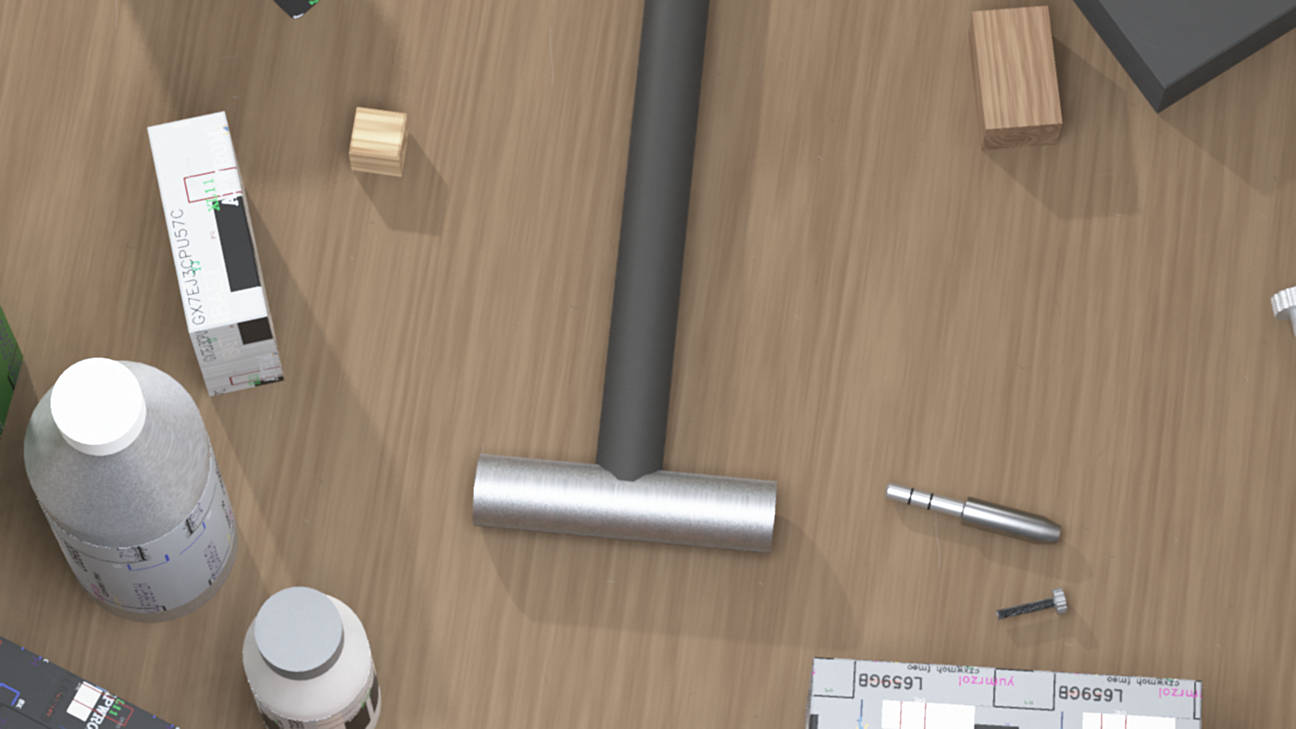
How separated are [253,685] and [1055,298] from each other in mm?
345

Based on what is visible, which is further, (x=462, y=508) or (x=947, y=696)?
(x=462, y=508)

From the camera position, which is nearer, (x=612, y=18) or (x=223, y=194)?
(x=223, y=194)

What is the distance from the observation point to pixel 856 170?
162.4 cm

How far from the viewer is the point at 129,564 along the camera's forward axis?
4.893ft

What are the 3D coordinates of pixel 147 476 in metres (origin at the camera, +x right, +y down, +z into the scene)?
(-0.170, 0.038, 1.442)

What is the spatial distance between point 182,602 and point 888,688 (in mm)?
264

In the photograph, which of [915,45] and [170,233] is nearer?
[170,233]

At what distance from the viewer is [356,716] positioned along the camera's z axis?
1.515m

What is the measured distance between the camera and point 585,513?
1556 mm

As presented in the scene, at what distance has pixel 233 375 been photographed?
5.176ft

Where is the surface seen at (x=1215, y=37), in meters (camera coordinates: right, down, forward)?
(0.215, -0.124, 1.611)

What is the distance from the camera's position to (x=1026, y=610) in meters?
1.563

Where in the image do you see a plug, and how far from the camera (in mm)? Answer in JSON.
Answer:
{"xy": [982, 514], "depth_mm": 1570}

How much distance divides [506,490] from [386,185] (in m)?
0.140

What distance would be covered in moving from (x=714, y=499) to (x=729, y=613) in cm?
4.5

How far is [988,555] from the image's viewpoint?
157.6cm

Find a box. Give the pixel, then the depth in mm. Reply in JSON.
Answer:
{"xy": [215, 253], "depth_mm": 1532}

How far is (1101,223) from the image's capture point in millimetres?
1617
